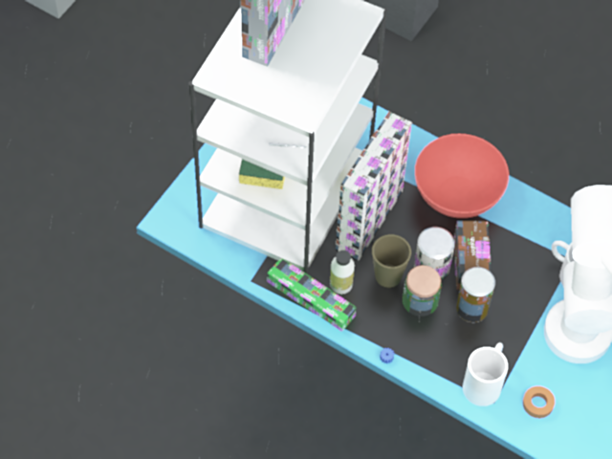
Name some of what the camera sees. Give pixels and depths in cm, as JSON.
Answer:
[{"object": "cup", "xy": [390, 259], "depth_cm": 340.6}, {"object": "mug", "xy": [485, 376], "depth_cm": 329.2}]

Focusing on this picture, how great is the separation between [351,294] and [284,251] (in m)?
0.167

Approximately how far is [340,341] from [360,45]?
0.630 metres

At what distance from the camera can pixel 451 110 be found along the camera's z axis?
4.629 m

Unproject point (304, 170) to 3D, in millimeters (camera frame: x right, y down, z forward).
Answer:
(-3, -112, 3123)

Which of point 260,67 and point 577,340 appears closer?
point 260,67

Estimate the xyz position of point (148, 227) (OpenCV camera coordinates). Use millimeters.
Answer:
(-332, -5, 3458)

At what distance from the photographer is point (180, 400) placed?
4.154m

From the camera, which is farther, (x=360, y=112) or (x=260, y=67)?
(x=360, y=112)

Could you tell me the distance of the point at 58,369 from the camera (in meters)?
4.190

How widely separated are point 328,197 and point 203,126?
16.58 inches

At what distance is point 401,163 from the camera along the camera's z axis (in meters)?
3.375

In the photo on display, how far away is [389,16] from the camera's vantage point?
4.715m

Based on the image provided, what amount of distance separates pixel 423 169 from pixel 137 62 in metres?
1.443

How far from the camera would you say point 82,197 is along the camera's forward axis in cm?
445.5

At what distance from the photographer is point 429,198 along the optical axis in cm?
348.4

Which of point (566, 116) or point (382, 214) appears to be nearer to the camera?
point (382, 214)

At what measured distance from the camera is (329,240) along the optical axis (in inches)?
135.86
